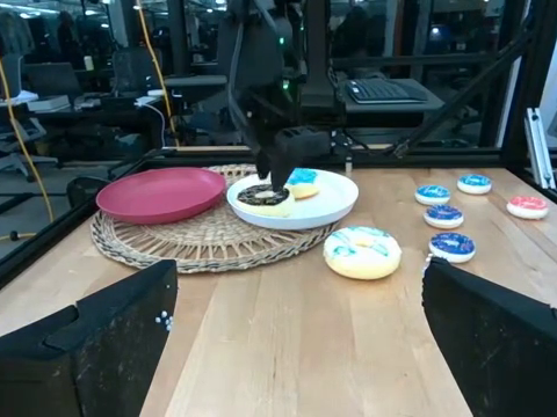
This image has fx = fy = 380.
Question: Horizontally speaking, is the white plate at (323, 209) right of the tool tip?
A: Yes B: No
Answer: A

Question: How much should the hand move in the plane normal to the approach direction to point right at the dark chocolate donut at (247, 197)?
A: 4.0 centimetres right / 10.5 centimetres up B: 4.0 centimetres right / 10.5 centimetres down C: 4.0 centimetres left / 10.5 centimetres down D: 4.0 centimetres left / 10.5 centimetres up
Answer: C

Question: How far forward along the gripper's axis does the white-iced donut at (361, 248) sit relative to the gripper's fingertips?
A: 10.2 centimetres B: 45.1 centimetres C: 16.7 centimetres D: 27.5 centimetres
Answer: D

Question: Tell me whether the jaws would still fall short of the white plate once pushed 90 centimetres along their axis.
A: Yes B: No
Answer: B

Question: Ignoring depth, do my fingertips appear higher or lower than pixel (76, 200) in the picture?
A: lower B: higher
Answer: A

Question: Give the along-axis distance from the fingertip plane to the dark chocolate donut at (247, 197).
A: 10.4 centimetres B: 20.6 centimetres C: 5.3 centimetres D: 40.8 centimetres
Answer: D

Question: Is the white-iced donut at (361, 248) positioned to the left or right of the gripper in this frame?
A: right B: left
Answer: A

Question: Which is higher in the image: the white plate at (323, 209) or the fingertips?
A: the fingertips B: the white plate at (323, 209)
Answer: B

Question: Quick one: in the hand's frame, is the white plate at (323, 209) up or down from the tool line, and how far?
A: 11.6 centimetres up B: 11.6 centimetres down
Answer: B

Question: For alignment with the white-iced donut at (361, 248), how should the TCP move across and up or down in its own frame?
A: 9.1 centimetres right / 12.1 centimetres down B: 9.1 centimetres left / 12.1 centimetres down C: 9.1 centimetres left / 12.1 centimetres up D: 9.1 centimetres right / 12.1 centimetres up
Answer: A

